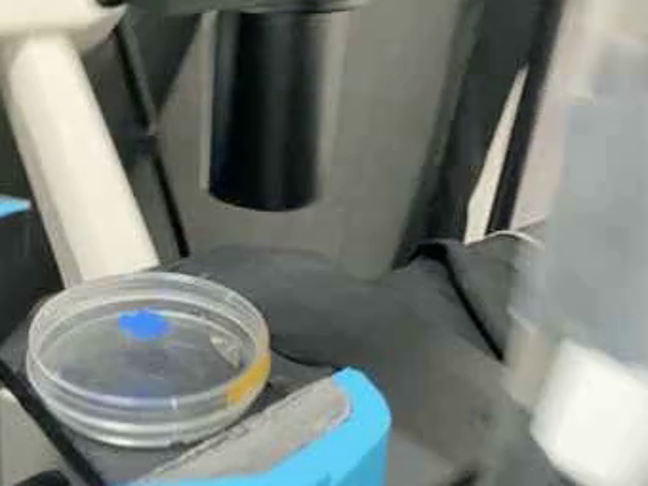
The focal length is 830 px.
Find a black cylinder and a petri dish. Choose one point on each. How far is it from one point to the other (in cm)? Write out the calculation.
Black cylinder: pixel (281, 60), depth ~ 26.7 cm
Petri dish: pixel (149, 359), depth ~ 30.5 cm
Gap in the image plane ~ 11.0 cm
Depth gap = 30.5 - 26.7 = 3.8 cm
Straight-line distance = sqrt(gap in the image plane**2 + depth gap**2) = sqrt(11.0**2 + 3.8**2) = 11.6 cm
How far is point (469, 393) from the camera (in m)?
0.332
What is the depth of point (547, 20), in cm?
95.6
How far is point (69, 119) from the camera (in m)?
0.423
